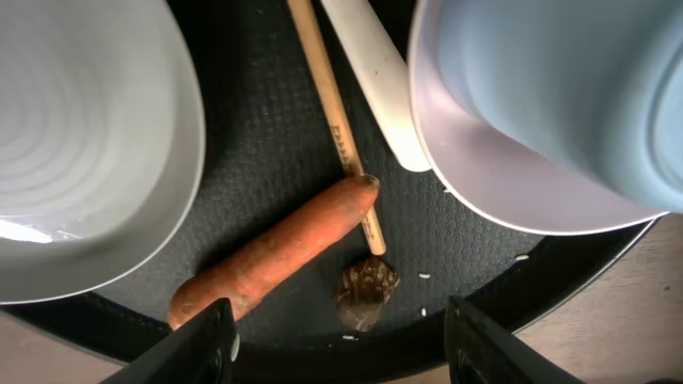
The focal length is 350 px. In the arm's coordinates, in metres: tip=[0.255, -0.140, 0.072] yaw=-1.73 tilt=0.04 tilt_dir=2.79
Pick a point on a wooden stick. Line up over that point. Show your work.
Wooden stick: at (354, 170)
Spot straight below the gripper: (341, 208)
Error right in the picture: about 0.006 m
Error up in the picture: about 0.010 m
Picture right, in the arm's axes = (cos(yaw), sin(yaw)) = (cos(-1.73), sin(-1.73)) = (-0.159, -0.987)
Picture up, in the arm's axes = (-sin(yaw), cos(yaw)) = (0.987, -0.159)
Move = error right * picture right + error up * picture up = 0.006 * (-0.159, -0.987) + 0.010 * (0.987, -0.159) = (0.009, -0.008) m
New position = tip + move = (0.255, -0.140) + (0.009, -0.008) = (0.264, -0.148) m
Length of the move = sqrt(0.009^2 + (-0.008)^2) = 0.012 m
Already lined up (within 0.02 m)? 0.012 < 0.02, so yes
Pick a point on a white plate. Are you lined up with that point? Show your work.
White plate: at (529, 195)
Spot straight below the gripper: (341, 208)
Error right in the picture: about 0.068 m
Error up in the picture: about 0.015 m
Picture right, in the arm's axes = (cos(yaw), sin(yaw)) = (cos(-1.73), sin(-1.73)) = (-0.159, -0.987)
Picture up, in the arm's axes = (-sin(yaw), cos(yaw)) = (0.987, -0.159)
Move = error right * picture right + error up * picture up = 0.068 * (-0.159, -0.987) + 0.015 * (0.987, -0.159) = (0.004, -0.070) m
New position = tip + move = (0.255, -0.140) + (0.004, -0.070) = (0.259, -0.210) m
Length of the move = sqrt(0.004^2 + (-0.070)^2) = 0.070 m
Lined up (within 0.02 m)? 0.070 >= 0.02, so no
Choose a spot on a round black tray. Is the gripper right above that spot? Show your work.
Round black tray: at (271, 156)
Spot straight below the gripper: (341, 208)
Error right in the picture: about -0.032 m
Error up in the picture: about 0.014 m
Picture right, in the arm's axes = (cos(yaw), sin(yaw)) = (cos(-1.73), sin(-1.73)) = (-0.159, -0.987)
Picture up, in the arm's axes = (-sin(yaw), cos(yaw)) = (0.987, -0.159)
Move = error right * picture right + error up * picture up = -0.032 * (-0.159, -0.987) + 0.014 * (0.987, -0.159) = (0.019, 0.029) m
New position = tip + move = (0.255, -0.140) + (0.019, 0.029) = (0.274, -0.111) m
Length of the move = sqrt(0.019^2 + 0.029^2) = 0.035 m
Lined up (within 0.02 m)? 0.035 >= 0.02, so no
